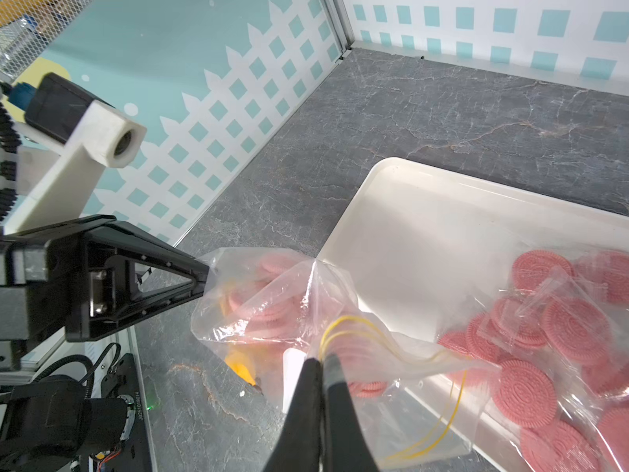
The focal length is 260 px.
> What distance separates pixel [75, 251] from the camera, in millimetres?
It's about 149mm away.
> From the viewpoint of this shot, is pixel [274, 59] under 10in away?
No
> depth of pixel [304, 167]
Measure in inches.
Roughly 19.1in from the viewpoint.
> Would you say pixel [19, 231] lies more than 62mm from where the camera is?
Yes
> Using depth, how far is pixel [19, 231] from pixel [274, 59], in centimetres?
About 56.4cm apart.
